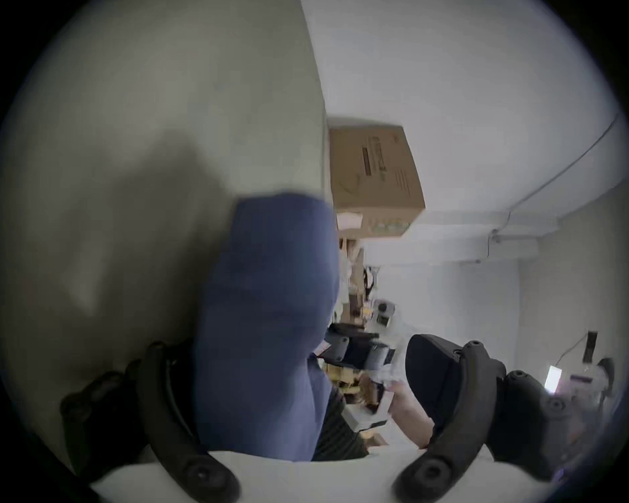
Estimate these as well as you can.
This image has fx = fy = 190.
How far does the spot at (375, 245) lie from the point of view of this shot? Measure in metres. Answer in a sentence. The spot at (375, 245) has a depth from the camera of 3.02m.
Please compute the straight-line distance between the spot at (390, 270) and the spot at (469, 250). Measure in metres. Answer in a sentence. Going straight from the spot at (390, 270) to the spot at (469, 250) covers 1.69m.
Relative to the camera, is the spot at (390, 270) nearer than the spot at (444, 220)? no
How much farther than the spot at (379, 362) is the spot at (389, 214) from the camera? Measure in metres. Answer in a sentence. The depth gap between the spot at (379, 362) and the farther spot at (389, 214) is 0.75m.
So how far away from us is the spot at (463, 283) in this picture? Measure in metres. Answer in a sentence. Relative to the camera, the spot at (463, 283) sits at a depth of 2.82m.
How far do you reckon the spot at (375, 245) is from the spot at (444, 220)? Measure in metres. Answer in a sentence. Taking depth into account, the spot at (375, 245) and the spot at (444, 220) are 1.17m apart.
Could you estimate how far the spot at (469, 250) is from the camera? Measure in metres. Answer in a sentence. The distance from the camera to the spot at (469, 250) is 2.83m.
